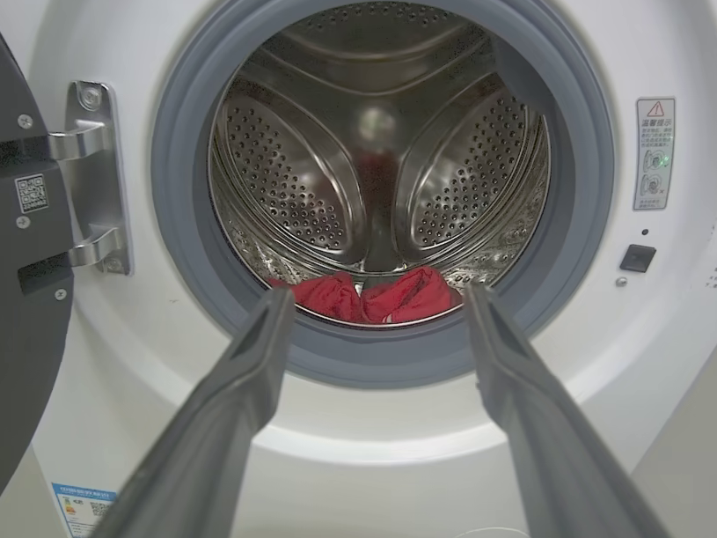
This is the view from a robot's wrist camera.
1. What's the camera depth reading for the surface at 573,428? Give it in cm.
6.5
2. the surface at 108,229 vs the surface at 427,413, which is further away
surface at 427,413
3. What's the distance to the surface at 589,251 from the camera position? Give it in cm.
33.5
